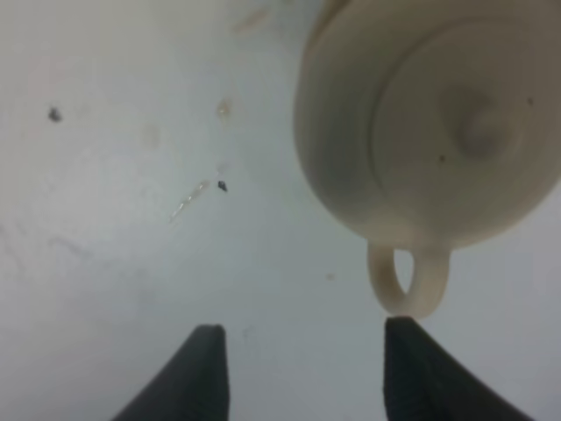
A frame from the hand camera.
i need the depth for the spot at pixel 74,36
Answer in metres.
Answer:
0.204 m
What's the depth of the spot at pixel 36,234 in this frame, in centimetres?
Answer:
23.7 cm
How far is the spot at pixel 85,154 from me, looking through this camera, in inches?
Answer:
8.7 in
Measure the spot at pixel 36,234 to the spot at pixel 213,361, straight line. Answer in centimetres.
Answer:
16.6 cm
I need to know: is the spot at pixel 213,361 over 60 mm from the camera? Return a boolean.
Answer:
true
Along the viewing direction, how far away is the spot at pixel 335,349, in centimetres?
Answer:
24.6 cm
